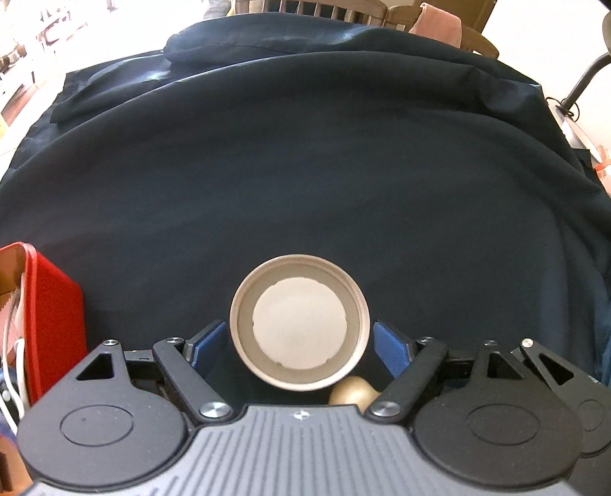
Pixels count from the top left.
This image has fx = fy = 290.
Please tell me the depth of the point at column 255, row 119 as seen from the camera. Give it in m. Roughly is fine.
0.23 meters
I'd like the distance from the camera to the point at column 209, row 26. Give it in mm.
273 millimeters
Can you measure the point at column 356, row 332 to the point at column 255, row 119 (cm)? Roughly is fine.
19 centimeters
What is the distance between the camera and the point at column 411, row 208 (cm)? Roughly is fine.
23 centimeters
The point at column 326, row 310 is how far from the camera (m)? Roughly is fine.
0.16 meters
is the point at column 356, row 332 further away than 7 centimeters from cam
yes
